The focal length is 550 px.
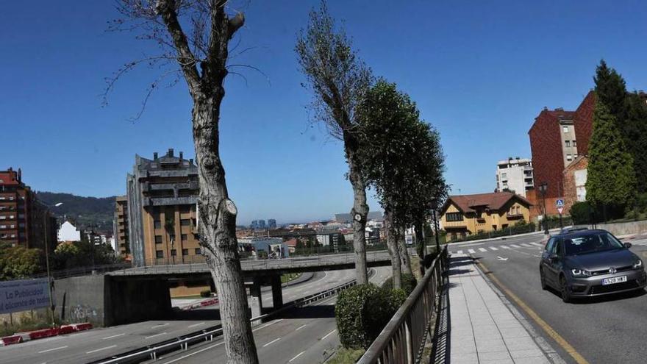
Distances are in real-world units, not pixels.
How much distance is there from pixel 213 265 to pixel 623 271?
9.23 metres

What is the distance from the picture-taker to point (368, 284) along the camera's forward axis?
1418 centimetres

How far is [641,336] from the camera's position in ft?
26.8

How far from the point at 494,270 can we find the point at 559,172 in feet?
200

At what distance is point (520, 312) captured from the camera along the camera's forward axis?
11609 millimetres

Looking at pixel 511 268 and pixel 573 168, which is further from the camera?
pixel 573 168

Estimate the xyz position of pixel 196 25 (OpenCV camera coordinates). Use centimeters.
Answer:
(-140, -173, 610)

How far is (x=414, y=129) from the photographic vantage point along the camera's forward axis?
73.7ft

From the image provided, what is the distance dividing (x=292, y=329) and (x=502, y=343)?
3451cm

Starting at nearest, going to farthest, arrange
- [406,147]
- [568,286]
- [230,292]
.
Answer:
[230,292], [568,286], [406,147]

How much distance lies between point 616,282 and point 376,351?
8.86 meters

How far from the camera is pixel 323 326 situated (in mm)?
40906

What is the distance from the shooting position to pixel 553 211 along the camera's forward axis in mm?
79250

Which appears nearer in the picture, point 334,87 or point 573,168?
point 334,87

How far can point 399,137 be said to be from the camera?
21547mm

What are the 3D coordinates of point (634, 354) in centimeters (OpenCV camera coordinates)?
(410, 227, 726)

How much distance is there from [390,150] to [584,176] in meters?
56.7

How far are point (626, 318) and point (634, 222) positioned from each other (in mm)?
37303

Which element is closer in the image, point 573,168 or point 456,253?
point 456,253

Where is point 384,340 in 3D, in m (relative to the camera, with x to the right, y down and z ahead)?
(0.53, 1.36, 4.74)

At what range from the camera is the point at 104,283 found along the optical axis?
181 ft

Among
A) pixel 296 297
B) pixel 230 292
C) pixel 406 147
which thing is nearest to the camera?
pixel 230 292

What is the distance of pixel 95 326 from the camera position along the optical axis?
55.1 m
